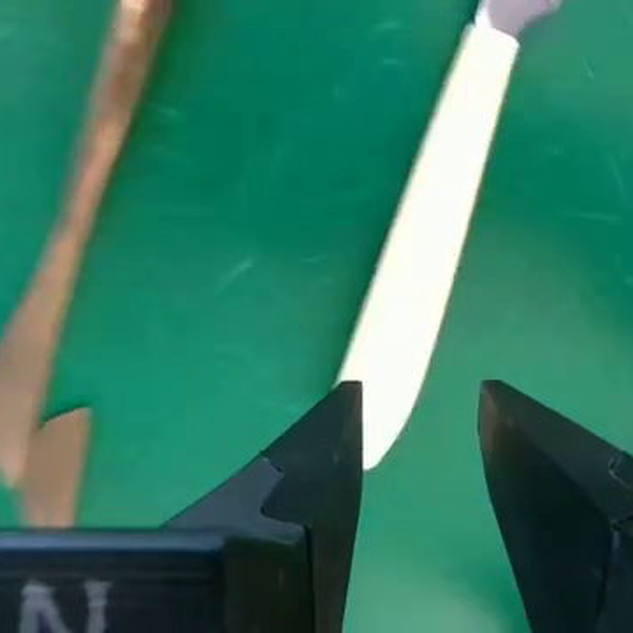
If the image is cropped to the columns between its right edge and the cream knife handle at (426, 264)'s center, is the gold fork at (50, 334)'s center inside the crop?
No.
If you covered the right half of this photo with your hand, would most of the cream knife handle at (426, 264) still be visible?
No.
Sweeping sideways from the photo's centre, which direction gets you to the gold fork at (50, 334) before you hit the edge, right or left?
Left.
